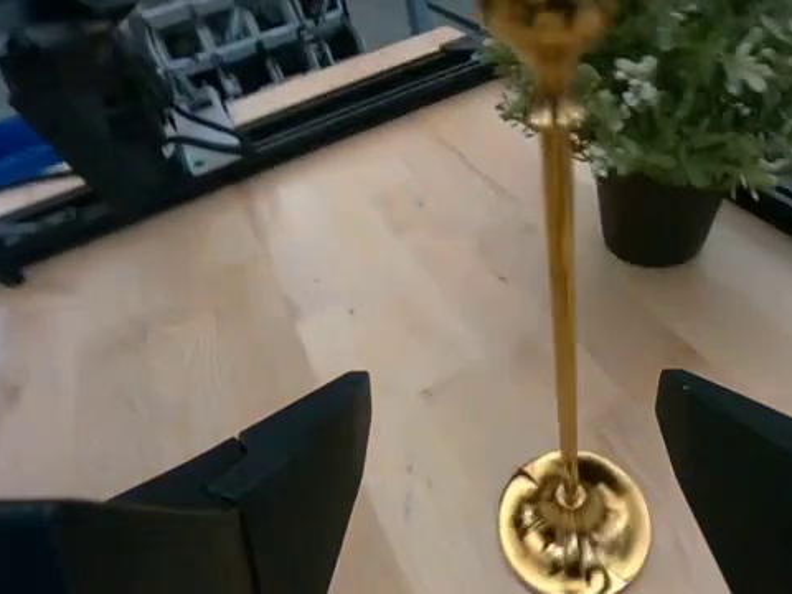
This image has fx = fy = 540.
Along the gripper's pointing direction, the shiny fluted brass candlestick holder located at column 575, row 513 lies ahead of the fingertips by 9.1 cm.
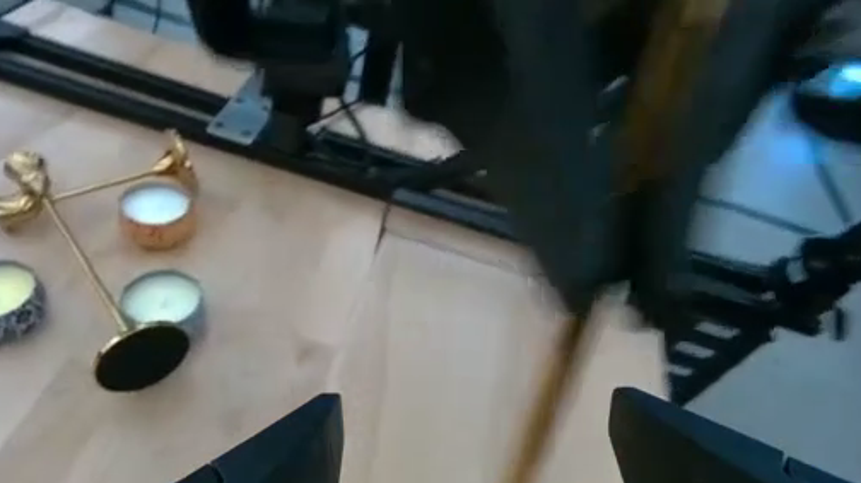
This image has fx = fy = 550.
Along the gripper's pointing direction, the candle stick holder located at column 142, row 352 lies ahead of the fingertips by 25.8 cm.
